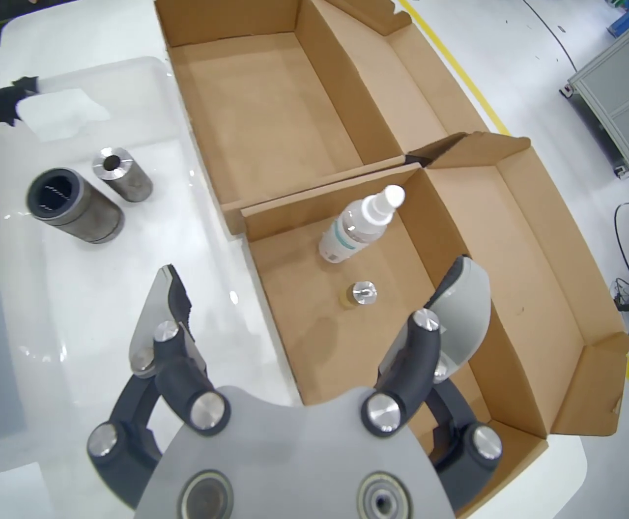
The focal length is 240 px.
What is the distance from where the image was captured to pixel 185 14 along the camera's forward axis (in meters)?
0.30

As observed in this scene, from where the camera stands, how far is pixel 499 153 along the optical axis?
0.32 m

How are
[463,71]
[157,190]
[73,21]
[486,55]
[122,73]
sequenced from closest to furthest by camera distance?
[122,73], [157,190], [73,21], [463,71], [486,55]

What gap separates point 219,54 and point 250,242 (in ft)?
0.98

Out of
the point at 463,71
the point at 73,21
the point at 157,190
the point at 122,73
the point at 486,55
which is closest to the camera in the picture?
the point at 122,73

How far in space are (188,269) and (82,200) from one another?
0.363 feet

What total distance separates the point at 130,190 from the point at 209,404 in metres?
0.27

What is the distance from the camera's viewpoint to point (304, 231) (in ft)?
0.95

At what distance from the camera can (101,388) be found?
214 mm

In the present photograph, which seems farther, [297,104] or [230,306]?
[297,104]

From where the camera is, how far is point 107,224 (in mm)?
235

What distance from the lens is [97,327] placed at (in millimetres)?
228

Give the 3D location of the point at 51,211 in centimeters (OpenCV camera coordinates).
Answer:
(-21.9, -3.1, 18.8)

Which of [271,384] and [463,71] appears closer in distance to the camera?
[271,384]

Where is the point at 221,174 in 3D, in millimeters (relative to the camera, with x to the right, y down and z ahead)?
(-106, -91, 290)

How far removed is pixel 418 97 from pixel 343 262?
33.8 cm

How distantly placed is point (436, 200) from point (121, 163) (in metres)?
0.33

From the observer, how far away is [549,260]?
13.06 inches

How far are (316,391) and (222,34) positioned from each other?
509 mm

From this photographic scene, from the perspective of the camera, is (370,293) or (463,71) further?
(463,71)

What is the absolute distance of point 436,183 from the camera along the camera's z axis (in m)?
0.26

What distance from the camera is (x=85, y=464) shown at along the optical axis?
19.2 centimetres

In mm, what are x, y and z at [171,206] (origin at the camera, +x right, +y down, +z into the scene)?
(-160, -49, 274)
